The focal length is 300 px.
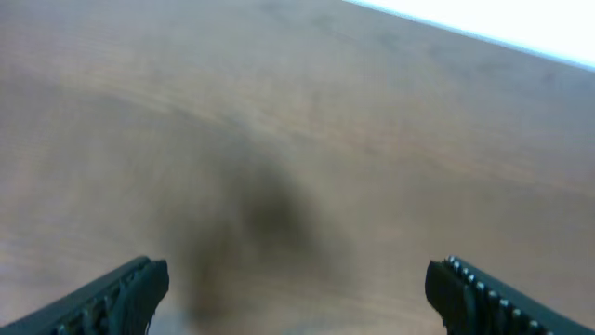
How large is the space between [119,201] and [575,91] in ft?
2.43

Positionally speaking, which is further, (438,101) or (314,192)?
(438,101)

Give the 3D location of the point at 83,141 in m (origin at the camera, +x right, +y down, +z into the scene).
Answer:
(-0.206, -0.025, 0.284)

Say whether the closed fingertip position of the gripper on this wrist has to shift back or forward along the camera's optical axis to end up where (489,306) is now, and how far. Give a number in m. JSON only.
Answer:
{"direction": "back", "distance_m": 0.022}

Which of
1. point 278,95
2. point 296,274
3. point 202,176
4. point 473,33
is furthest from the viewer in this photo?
point 473,33

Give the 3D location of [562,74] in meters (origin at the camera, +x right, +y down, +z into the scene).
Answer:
(0.501, -0.177, 0.569)

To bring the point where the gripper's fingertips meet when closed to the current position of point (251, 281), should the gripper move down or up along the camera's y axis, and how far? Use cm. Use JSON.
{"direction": "down", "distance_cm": 6.1}

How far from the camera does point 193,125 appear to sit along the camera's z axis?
0.32 meters

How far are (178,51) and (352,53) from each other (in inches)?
9.64

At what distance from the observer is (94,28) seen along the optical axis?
1.192 ft

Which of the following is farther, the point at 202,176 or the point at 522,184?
the point at 522,184

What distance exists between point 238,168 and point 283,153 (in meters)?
0.05

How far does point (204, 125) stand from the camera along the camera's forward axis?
325mm

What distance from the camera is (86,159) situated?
0.28 metres

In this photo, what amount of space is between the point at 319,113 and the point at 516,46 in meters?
0.49

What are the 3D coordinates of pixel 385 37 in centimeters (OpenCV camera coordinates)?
(14.1, -21.5, 49.6)

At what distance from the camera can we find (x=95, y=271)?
23.1 cm

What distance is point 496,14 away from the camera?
58.5cm

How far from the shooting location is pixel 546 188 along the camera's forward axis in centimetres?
39.4

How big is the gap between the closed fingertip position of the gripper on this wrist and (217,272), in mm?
178

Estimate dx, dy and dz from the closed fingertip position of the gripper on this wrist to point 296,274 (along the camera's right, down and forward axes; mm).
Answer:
(-2, 59, 169)

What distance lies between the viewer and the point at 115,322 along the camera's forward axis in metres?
0.08

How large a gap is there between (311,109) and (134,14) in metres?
0.27

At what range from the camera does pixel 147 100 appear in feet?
1.07

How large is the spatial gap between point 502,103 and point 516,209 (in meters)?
0.20

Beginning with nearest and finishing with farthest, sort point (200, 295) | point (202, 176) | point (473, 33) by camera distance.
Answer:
point (200, 295) → point (202, 176) → point (473, 33)

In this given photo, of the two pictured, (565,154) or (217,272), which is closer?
(217,272)
